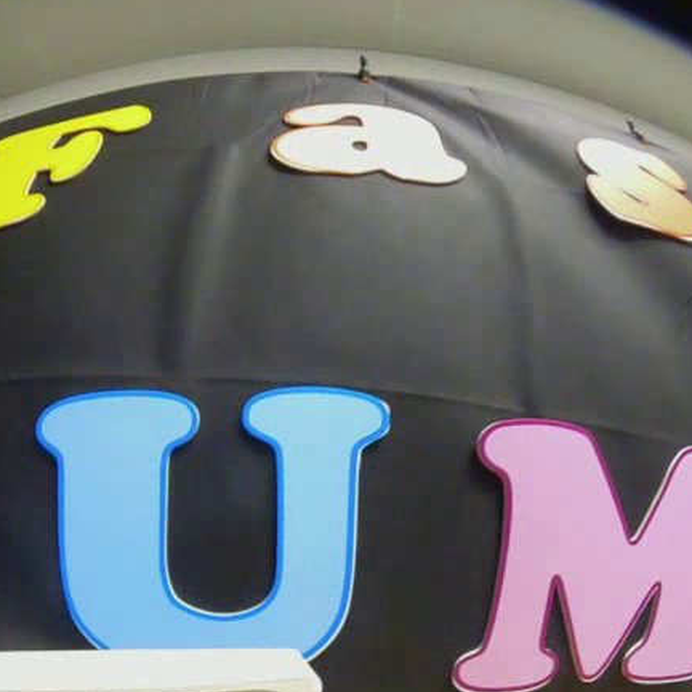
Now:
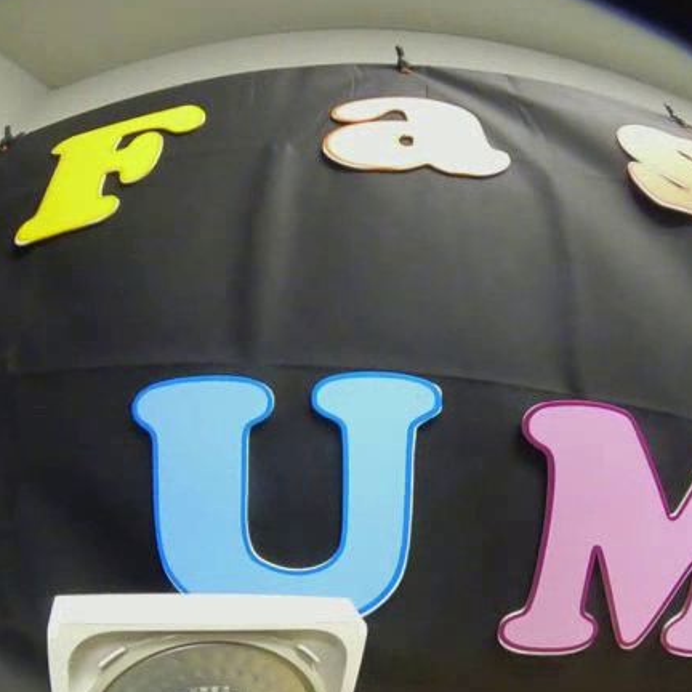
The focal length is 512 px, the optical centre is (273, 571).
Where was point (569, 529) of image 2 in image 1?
[527, 558]
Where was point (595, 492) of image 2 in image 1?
[553, 517]
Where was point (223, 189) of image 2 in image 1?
[159, 190]
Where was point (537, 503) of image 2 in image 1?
[493, 531]
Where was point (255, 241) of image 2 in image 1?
[187, 243]
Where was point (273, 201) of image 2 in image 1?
[212, 203]
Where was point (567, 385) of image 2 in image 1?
[522, 402]
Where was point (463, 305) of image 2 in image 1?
[412, 316]
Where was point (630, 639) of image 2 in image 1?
[591, 672]
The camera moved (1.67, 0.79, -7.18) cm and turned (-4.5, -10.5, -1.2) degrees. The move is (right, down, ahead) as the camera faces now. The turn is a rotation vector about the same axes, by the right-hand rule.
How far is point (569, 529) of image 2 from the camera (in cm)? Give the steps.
In image 1: (527, 558)
Lens distortion: too large to triangulate
Depth ~ 48.1 cm
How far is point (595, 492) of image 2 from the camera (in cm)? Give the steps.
In image 1: (553, 517)
Lens distortion: too large to triangulate
Depth ~ 46.2 cm
